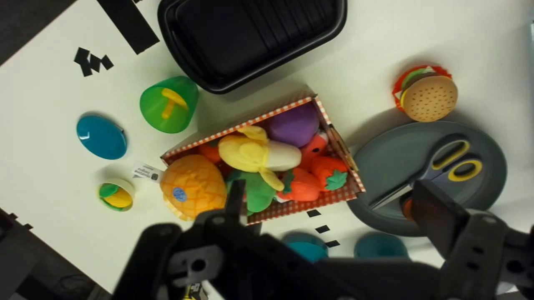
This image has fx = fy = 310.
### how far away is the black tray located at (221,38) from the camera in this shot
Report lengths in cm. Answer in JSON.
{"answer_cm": 45.6}

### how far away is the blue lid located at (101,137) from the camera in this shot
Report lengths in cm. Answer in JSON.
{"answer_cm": 59.4}

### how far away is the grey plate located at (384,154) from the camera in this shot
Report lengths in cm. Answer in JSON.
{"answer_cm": 52.1}

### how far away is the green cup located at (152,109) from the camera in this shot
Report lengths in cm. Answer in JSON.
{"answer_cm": 46.1}

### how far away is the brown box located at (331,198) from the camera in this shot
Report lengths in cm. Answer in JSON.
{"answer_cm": 47.5}

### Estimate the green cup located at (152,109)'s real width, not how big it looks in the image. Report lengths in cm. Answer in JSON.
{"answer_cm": 8.9}

